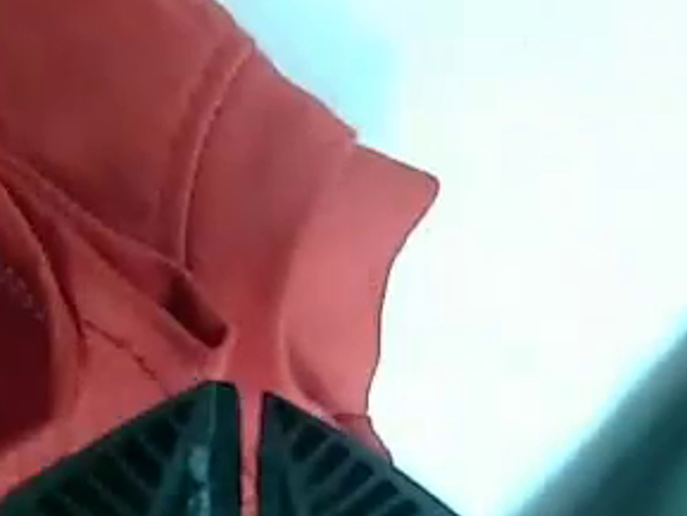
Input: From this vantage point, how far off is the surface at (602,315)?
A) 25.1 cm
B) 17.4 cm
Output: B
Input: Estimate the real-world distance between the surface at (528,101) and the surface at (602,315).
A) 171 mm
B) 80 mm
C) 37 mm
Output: C
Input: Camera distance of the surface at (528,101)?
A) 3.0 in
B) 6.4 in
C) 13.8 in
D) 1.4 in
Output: B
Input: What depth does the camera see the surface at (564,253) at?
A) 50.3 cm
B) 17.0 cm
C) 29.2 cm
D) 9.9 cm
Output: B
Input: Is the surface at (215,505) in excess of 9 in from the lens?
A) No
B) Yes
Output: A
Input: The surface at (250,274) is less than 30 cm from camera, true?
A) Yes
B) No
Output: A
